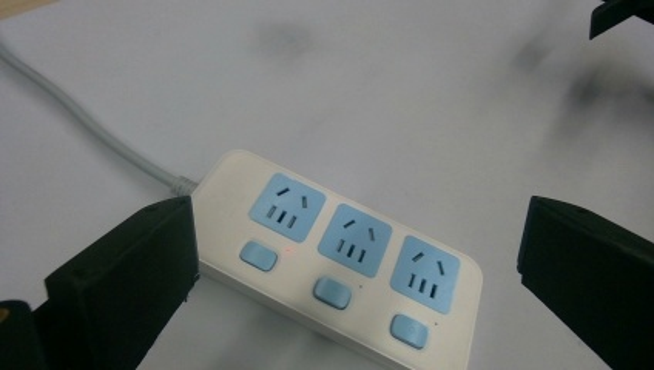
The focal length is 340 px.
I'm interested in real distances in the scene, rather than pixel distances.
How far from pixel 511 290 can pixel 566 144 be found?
16.1cm

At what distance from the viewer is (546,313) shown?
0.694ft

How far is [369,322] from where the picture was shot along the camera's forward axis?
16.4 centimetres

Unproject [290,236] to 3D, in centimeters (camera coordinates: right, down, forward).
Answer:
(-2.0, 2.8, 18.0)

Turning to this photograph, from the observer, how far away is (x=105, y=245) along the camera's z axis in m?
0.064

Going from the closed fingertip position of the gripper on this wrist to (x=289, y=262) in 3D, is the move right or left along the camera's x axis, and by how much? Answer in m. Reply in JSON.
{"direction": "left", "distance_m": 0.029}

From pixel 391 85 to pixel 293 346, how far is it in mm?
224

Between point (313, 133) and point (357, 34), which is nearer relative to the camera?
point (313, 133)

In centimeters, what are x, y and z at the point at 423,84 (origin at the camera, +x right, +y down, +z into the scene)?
(8.8, -9.3, 30.5)

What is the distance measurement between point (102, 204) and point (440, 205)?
222 mm

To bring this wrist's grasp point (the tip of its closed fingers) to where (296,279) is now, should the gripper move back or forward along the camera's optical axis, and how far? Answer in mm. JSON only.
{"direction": "forward", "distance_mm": 56}

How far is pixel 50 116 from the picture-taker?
0.748 feet

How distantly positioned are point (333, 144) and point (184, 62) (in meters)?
0.142

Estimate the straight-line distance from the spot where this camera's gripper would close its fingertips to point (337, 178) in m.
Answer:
0.126

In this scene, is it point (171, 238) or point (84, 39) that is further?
point (84, 39)

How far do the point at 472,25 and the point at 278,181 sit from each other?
308mm

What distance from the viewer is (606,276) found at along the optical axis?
0.065 meters

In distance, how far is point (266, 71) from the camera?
11.10 inches

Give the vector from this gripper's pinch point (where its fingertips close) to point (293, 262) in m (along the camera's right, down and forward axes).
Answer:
(-0.027, 0.033, 0.060)

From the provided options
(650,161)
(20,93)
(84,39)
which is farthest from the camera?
(650,161)

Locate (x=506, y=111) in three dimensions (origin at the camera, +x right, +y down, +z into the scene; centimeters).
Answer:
(16.4, -6.7, 30.4)

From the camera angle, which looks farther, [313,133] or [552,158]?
[552,158]

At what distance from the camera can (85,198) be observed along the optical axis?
0.668 ft

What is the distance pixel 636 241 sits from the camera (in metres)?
0.064

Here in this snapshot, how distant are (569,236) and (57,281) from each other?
0.323 ft

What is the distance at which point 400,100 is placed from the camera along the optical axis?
0.949 ft

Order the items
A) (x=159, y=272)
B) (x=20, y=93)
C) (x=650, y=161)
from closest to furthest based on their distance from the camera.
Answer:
1. (x=159, y=272)
2. (x=20, y=93)
3. (x=650, y=161)
